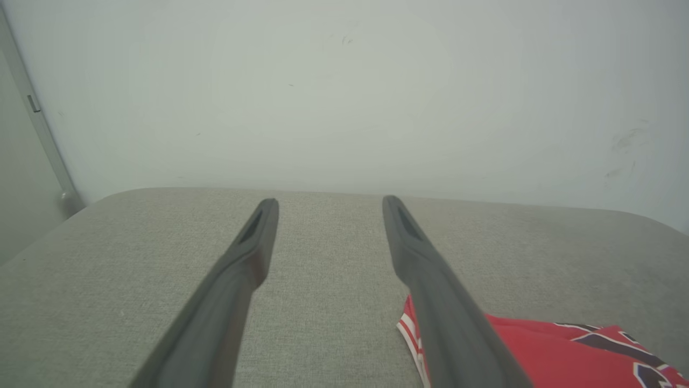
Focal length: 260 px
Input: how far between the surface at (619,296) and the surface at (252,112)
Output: 66.7cm
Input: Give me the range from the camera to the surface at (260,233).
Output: 8.3cm
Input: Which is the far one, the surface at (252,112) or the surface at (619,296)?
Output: the surface at (252,112)
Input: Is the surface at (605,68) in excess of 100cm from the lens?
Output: no
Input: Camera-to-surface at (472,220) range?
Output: 42.7cm
